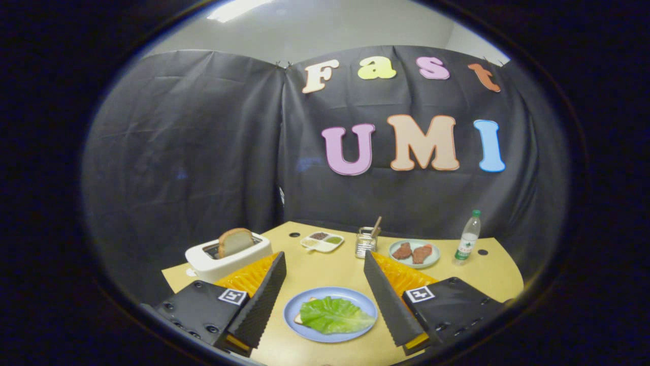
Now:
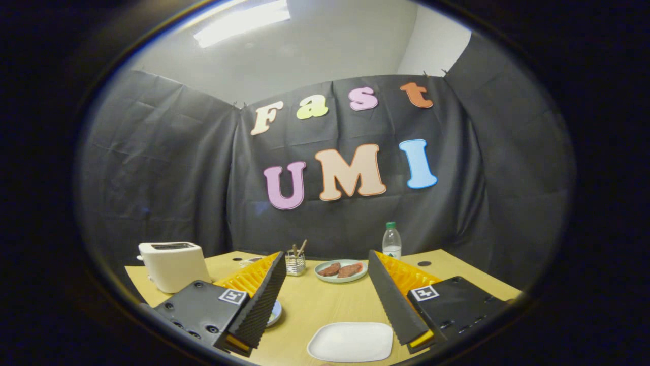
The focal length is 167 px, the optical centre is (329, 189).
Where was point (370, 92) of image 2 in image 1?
[439, 63]
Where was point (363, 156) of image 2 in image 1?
[440, 127]
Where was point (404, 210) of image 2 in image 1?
[473, 191]
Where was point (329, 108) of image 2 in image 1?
[397, 71]
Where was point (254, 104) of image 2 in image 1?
[302, 63]
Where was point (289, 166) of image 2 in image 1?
[354, 128]
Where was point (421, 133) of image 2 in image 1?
[493, 116]
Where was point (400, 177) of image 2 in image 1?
[473, 156]
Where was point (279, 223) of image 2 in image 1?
[339, 191]
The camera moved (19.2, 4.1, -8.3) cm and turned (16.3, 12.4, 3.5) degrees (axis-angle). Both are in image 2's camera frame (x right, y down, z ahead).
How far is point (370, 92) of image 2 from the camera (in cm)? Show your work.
Same point in image 1: (439, 63)
Lens distortion: too large to triangulate
Depth ≈ 99.9 cm
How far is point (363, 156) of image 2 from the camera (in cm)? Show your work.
Same point in image 1: (440, 127)
Lens distortion: too large to triangulate
Depth ≈ 94.1 cm
